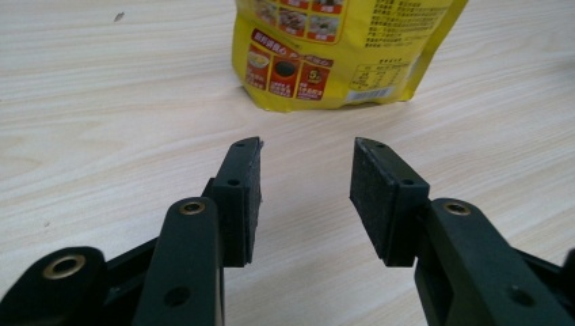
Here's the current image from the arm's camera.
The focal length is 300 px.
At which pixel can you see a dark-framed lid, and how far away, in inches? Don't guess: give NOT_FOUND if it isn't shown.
NOT_FOUND

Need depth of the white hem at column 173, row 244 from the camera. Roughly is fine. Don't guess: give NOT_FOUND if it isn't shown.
NOT_FOUND

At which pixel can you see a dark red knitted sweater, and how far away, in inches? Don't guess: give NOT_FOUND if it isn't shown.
NOT_FOUND

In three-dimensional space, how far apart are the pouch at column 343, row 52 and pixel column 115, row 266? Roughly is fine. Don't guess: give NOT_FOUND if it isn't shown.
They're about 6 inches apart.

